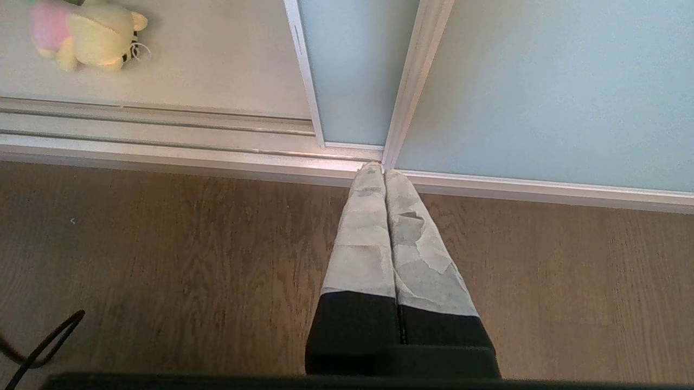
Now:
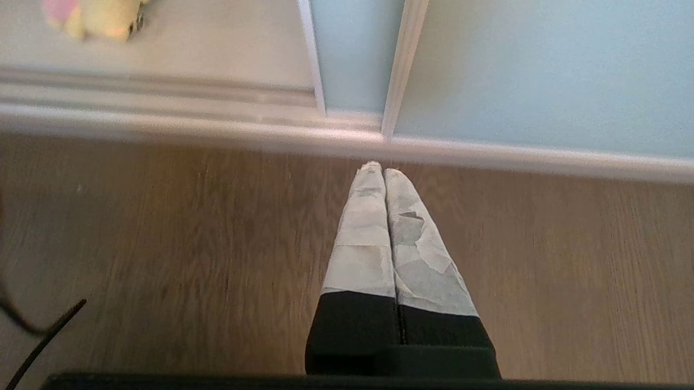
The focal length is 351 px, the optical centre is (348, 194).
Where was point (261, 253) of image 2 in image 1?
[259, 287]
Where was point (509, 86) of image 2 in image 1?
[514, 129]
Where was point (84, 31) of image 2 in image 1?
[77, 62]
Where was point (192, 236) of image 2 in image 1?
[187, 270]
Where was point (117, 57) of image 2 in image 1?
[110, 85]
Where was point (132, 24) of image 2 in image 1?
[126, 53]
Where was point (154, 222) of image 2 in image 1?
[149, 255]
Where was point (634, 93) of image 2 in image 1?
[642, 137]
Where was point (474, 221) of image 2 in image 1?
[476, 253]
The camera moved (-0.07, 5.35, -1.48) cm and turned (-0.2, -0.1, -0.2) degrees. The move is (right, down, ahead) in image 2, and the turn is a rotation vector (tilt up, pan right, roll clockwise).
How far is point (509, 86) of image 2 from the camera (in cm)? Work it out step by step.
Match in image 1: (514, 129)
Lens distortion: small
Without the rotation = (514, 129) rotated by (0.2, 0.1, 0.2) degrees = (515, 128)
Parallax in y = 128 - 86 = 42 px
Pixels from centre = 128 - 194 = -66 px
Depth = (focal length * move down - pixels from centre * move ahead) / parallax = (351 * 5.35 - (-66) * (-1.48)) / 42 = (1877.85 - 97.68) / 42 = 1780.17 / 42 = 42.4 cm
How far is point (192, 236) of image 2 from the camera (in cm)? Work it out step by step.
Match in image 1: (187, 270)
Lens distortion: small
Without the rotation = (187, 270) rotated by (0.2, 0.1, 0.2) degrees = (188, 268)
Parallax in y = 268 - 236 = 32 px
Pixels from centre = 268 - 194 = 74 px
Depth = (focal length * move down - pixels from centre * move ahead) / parallax = (351 * 5.35 - 74 * (-1.48)) / 32 = (1877.85 - (-109.52)) / 32 = 1987.37 / 32 = 62.1 cm
